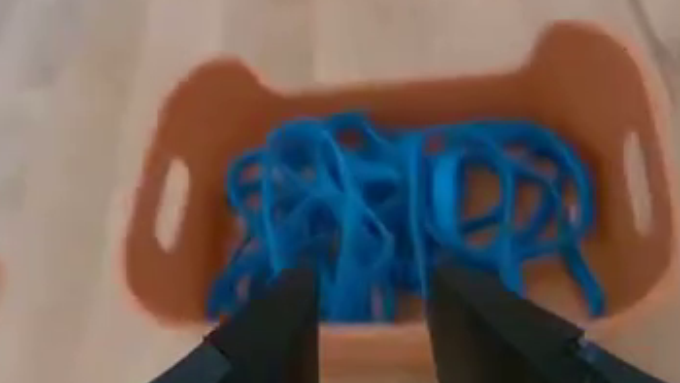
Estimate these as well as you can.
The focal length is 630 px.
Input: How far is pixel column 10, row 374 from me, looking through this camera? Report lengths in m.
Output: Around 0.241 m.
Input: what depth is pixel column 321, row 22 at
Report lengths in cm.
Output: 30.6 cm, roughly.
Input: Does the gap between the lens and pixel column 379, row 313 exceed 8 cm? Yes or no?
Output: yes
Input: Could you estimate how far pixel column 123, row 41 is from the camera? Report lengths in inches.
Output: I'd estimate 13.1 in.
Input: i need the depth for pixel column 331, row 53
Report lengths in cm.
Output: Pixel column 331, row 53 sits about 29.3 cm away.
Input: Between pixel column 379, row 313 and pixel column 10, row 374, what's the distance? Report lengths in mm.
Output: Best guess: 153 mm.
